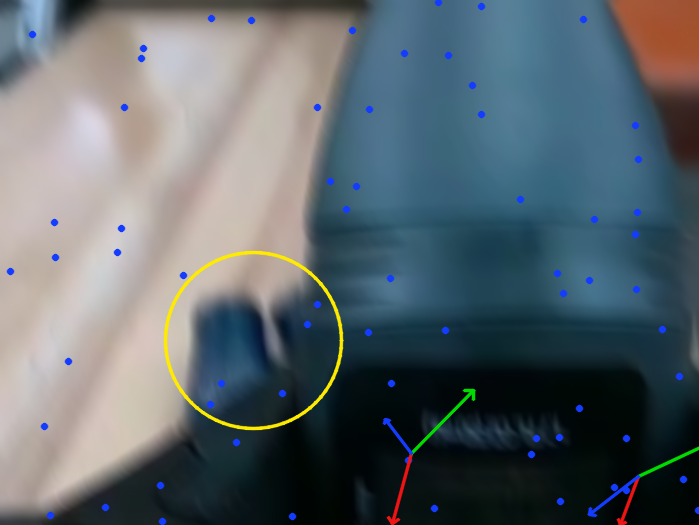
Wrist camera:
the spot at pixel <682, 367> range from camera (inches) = 3.0
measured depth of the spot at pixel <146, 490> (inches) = 2.5
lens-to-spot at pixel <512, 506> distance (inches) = 2.9
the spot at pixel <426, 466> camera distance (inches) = 2.9
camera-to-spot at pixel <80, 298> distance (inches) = 13.3
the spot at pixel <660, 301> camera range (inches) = 3.0
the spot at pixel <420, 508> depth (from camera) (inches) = 2.9
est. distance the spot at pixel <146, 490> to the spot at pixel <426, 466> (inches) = 1.1
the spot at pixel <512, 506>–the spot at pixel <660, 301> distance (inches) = 1.1
